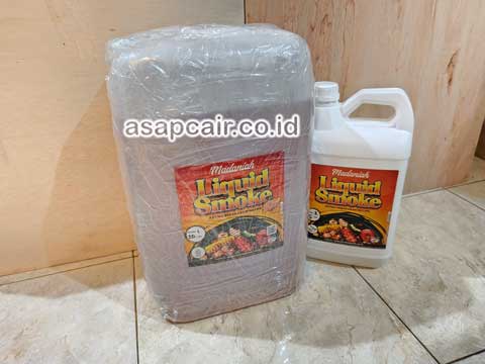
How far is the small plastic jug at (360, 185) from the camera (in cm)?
61.1
